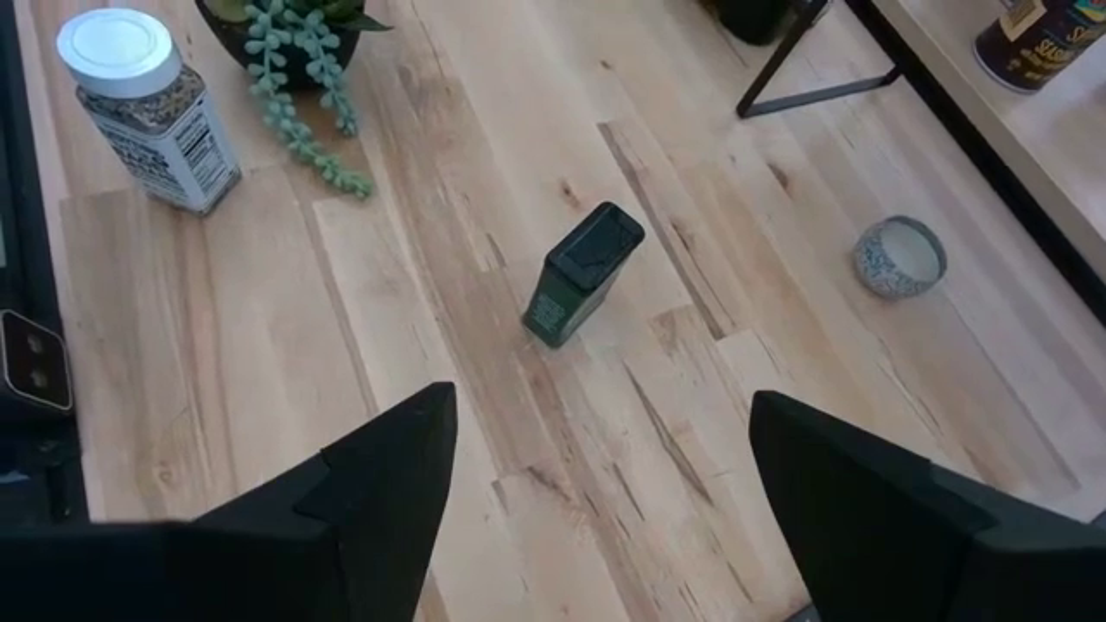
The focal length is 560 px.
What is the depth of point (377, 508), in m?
0.068
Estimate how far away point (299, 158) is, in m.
0.368
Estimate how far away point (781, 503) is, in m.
0.095
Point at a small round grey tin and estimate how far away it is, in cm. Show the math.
Position in the image: (901, 260)
Opposite edges: (869, 229), (929, 289)
Span in pixels = √((929 − 869)² + (289 − 229)²) = 85 px
Real span ≈ 6.1 cm
Distance from the camera = focal length × real span / span in pixels = 560 × 6.1 / 85 = 40.2 cm
